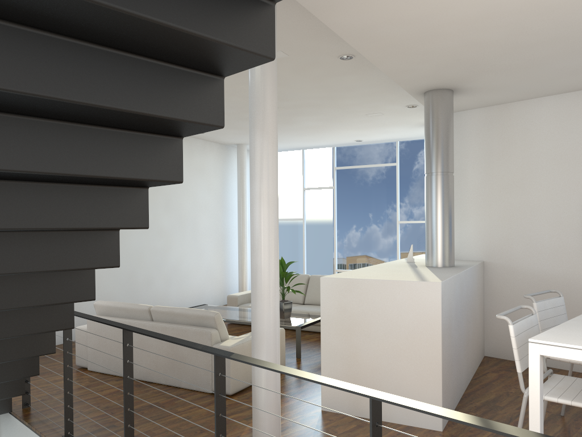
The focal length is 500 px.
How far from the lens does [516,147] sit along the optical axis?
4.26 metres

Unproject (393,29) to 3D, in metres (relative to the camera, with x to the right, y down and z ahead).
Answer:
(0.54, -1.07, 2.67)

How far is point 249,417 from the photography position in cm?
308

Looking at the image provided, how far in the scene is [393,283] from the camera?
2.96 meters

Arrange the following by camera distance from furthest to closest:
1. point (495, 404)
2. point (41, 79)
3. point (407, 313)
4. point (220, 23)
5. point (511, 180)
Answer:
1. point (511, 180)
2. point (495, 404)
3. point (407, 313)
4. point (220, 23)
5. point (41, 79)

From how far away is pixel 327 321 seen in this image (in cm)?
317

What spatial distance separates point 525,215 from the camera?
422 centimetres

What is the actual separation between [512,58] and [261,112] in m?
1.72

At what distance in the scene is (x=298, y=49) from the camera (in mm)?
3524

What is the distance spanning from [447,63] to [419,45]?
43 centimetres

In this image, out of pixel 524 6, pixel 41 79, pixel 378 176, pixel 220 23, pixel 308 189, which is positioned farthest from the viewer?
pixel 308 189

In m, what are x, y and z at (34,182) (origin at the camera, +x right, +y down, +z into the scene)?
(-0.87, -0.16, 1.71)

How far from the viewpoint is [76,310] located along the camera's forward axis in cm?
526

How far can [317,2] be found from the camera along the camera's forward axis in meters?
2.33

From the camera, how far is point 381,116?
5.71 m

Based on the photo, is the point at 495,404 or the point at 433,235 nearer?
the point at 495,404

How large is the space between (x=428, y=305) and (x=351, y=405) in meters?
0.80

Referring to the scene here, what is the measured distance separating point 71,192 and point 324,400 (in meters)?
2.09

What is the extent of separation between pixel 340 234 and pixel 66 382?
18.2 feet

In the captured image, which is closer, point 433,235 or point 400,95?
point 433,235

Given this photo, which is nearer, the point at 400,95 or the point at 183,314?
the point at 183,314

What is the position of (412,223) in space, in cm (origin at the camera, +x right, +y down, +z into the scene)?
(178, -12, 737)

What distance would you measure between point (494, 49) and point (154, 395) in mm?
3131
